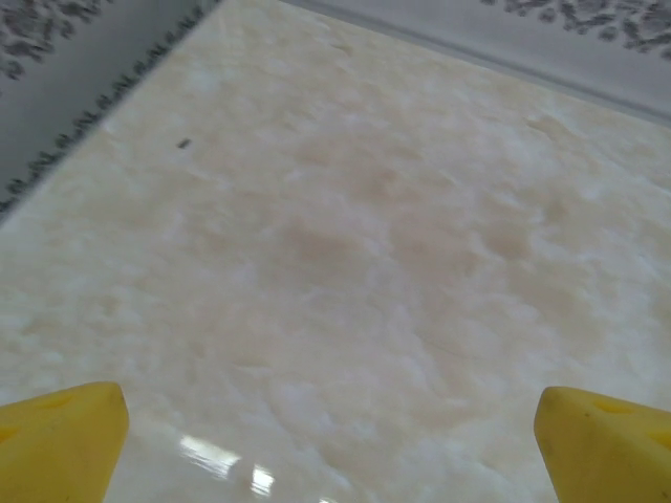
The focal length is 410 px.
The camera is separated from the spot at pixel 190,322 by 0.275 m.
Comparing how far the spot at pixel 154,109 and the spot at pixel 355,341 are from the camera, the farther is the spot at pixel 154,109.
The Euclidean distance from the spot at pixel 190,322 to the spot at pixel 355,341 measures 0.111 m.
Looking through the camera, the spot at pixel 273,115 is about 0.367 m away.
